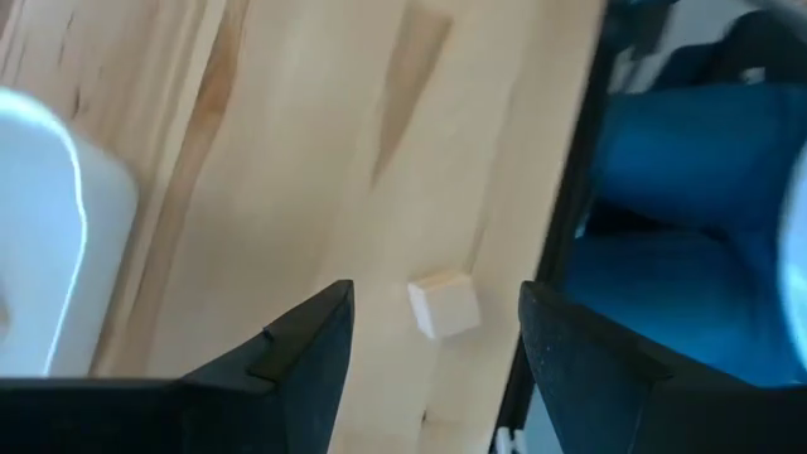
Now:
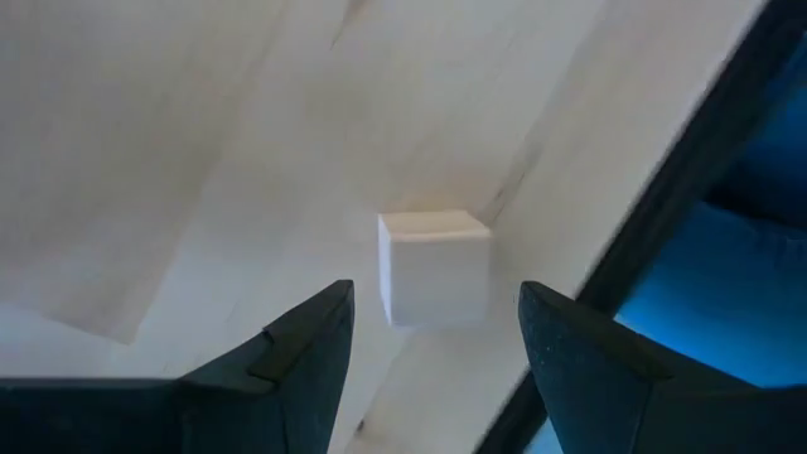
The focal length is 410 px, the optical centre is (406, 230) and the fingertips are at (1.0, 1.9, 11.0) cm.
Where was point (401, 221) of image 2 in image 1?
[424, 282]
